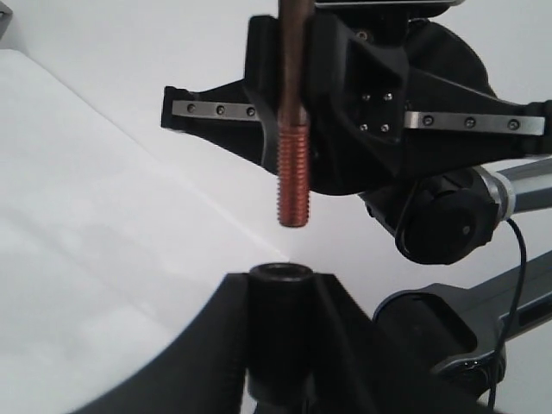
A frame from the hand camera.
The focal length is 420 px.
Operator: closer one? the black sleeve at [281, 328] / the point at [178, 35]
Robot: black sleeve at [281, 328]
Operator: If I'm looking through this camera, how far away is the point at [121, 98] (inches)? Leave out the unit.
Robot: 28.9
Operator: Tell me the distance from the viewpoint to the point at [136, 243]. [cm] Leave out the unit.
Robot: 47.9
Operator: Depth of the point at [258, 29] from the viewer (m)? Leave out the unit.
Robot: 0.097
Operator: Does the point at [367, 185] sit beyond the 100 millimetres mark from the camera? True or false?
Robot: true
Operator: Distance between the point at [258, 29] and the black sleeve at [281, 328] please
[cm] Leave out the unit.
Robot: 7.1
